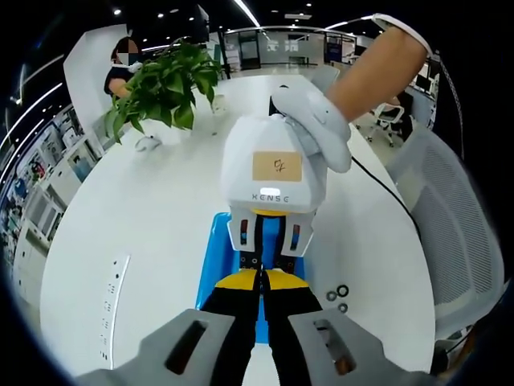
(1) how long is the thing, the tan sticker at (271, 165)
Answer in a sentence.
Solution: It's 26 millimeters long.
